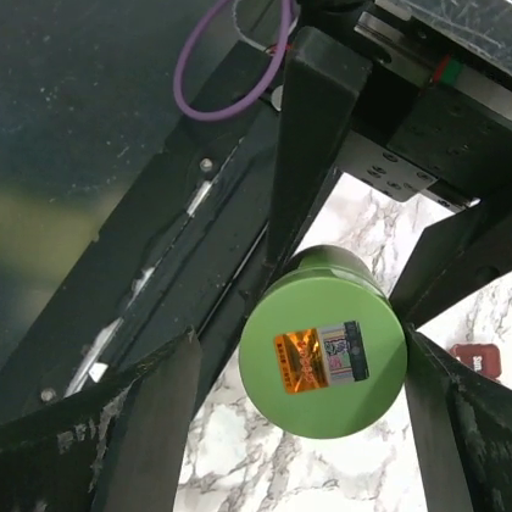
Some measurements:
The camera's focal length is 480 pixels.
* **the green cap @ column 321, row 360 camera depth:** 136 mm
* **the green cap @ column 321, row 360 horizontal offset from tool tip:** right by 7 mm
